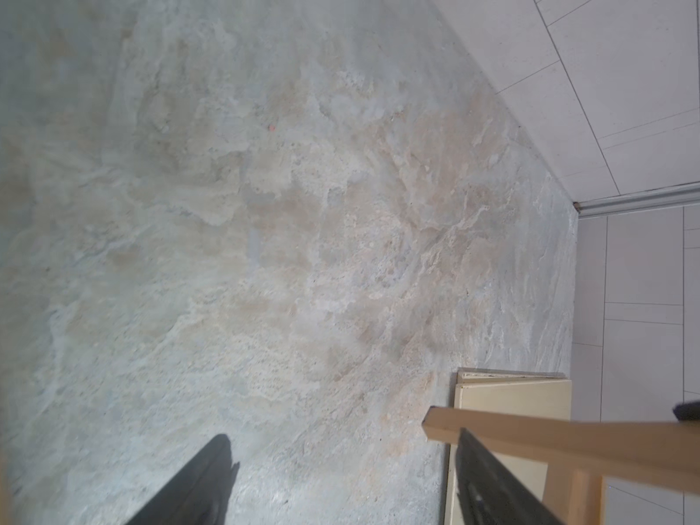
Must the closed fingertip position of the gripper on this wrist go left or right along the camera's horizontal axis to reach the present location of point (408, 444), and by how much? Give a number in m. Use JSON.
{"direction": "right", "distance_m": 0.060}

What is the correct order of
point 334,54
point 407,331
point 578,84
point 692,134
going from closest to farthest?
point 334,54 → point 407,331 → point 578,84 → point 692,134

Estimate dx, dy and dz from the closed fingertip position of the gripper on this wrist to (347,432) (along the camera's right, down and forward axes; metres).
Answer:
(-0.001, 0.079, 0.146)

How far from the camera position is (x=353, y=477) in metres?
0.242

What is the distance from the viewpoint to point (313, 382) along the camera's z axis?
22.1 cm

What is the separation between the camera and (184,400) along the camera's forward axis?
16.5cm

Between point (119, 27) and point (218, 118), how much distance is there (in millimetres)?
57

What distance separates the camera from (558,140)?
0.544m

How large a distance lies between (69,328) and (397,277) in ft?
0.770

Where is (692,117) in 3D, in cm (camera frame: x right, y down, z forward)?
(51.4, -20.3, 45.9)

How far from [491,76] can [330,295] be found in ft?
1.296

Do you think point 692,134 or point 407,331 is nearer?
point 407,331

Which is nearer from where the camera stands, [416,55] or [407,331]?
[407,331]

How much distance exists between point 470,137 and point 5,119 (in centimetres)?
40.7

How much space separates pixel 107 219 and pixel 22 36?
7.9cm

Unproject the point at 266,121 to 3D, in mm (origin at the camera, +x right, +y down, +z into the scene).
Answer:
(-58, -91, 206)

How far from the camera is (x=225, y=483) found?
8.4 cm

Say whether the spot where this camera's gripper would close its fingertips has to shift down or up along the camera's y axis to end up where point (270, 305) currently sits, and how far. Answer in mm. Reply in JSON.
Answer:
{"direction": "up", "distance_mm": 26}

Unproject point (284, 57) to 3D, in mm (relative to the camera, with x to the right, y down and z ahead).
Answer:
(-48, -138, 217)

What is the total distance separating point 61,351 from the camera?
13.4cm

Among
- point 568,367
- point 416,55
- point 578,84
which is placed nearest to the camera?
point 416,55

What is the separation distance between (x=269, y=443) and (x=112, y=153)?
187 mm

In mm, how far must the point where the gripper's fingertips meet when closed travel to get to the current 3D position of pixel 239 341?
117

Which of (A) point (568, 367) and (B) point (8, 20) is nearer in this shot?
(B) point (8, 20)

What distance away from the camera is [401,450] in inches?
11.07

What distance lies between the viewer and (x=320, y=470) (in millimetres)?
221

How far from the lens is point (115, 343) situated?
14.7 centimetres
